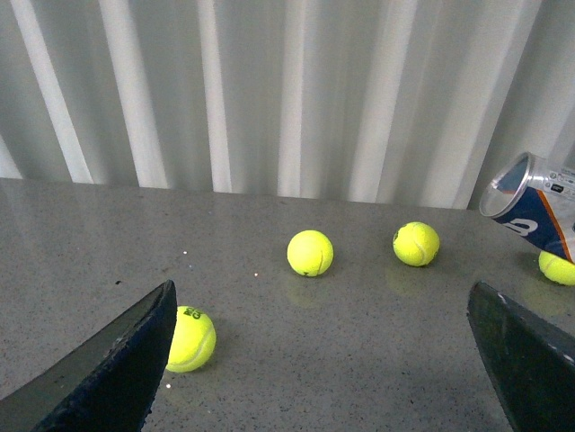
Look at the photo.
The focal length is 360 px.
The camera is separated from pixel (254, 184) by 76.5 centimeters.
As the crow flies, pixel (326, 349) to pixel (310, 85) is 43.7 centimeters.
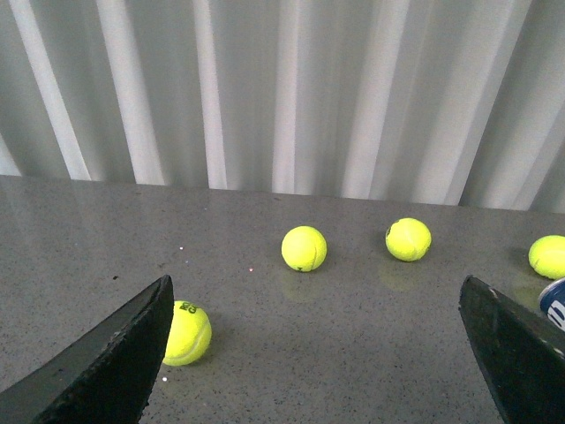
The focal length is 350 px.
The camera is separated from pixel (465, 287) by 9.8 centimeters.
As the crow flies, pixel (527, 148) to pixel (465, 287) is 71.5 centimeters.
